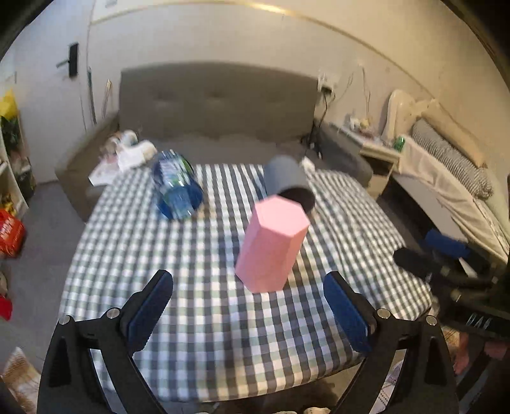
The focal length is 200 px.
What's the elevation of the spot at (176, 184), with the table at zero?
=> 64 mm
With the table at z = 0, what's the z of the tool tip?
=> 94 mm
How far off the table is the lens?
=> 209 mm
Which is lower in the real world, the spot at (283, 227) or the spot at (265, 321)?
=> the spot at (265, 321)
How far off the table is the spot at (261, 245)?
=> 73 mm
